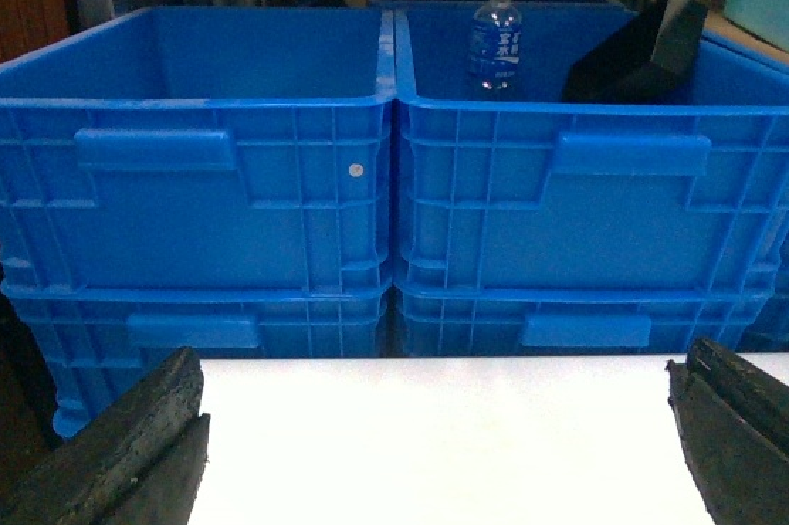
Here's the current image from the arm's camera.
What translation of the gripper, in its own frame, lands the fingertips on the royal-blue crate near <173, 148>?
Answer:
left by 5.8 in; down by 2.6 in; forward by 10.7 in
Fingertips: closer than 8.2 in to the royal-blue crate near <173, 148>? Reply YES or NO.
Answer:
NO
